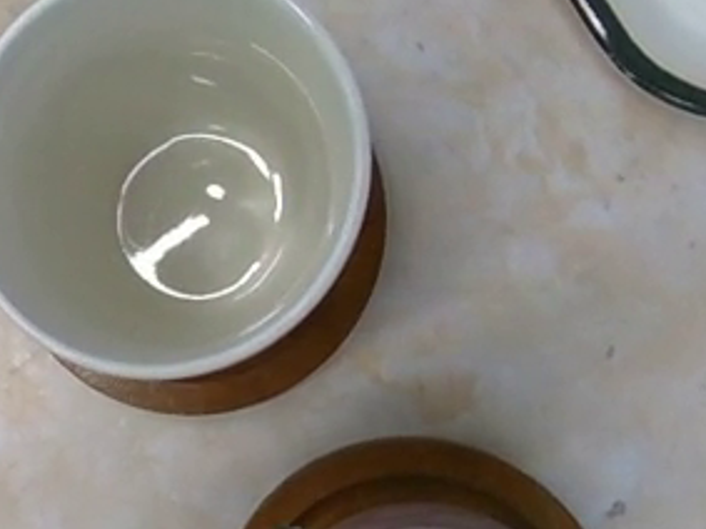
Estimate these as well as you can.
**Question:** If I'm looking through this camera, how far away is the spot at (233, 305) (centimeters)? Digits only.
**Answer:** 31.3

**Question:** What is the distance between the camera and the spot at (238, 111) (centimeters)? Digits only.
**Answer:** 29.5

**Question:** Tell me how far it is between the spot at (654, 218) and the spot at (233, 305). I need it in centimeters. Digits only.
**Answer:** 11.8

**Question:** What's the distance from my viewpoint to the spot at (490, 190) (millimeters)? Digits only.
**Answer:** 326

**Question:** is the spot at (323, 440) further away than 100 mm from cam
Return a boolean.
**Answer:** true

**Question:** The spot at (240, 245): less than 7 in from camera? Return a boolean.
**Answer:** false

